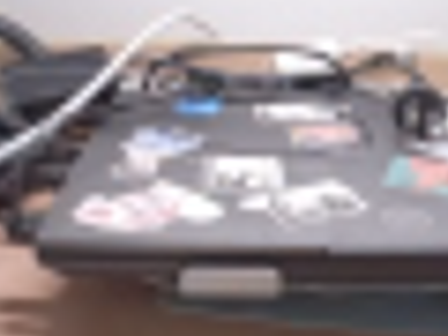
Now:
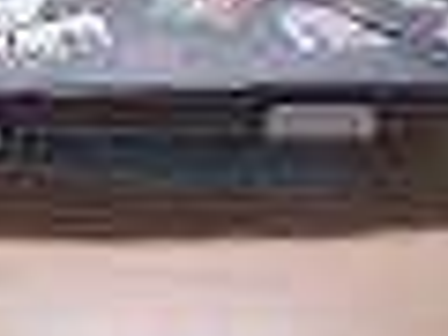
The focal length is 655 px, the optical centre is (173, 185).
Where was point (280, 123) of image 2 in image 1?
out of view
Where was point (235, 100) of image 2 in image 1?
out of view
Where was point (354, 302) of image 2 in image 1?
out of view
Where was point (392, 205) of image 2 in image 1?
out of view
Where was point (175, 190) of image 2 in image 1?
out of view
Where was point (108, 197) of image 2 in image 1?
out of view
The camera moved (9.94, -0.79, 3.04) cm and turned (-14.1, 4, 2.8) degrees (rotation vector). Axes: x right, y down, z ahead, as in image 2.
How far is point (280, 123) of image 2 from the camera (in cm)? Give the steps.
In image 1: out of view, so can't triangulate
Depth by eye ≈ 25.8 cm
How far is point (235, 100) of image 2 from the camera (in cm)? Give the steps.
In image 1: out of view, so can't triangulate
Depth by eye ≈ 25.6 cm
